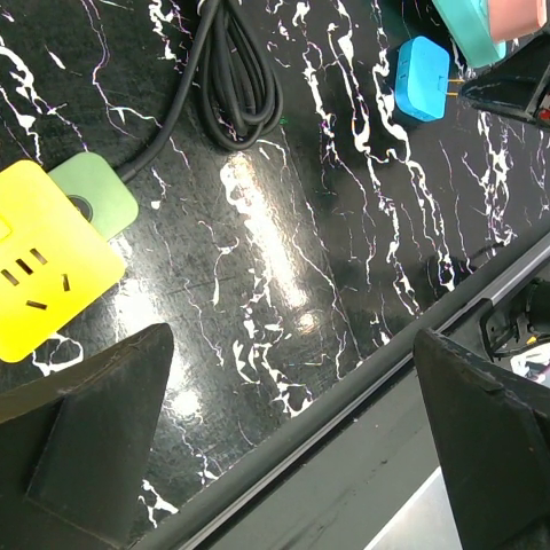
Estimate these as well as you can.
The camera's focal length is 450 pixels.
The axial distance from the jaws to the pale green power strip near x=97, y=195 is 10.8 cm.
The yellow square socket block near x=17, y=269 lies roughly 11.0 cm from the fingertips.
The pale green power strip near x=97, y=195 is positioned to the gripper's left.
